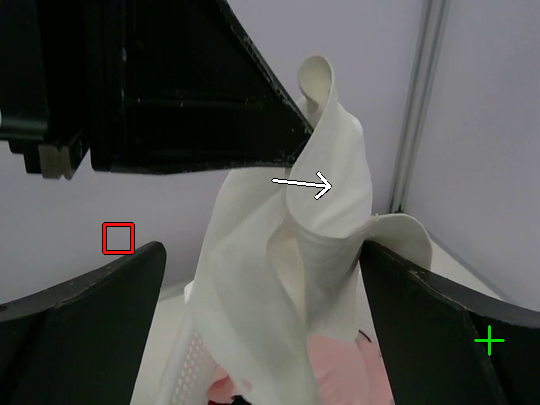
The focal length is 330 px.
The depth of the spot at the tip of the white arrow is 0.13 m.
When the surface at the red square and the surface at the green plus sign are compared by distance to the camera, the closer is the surface at the green plus sign.
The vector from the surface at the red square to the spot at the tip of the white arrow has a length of 0.56 m.
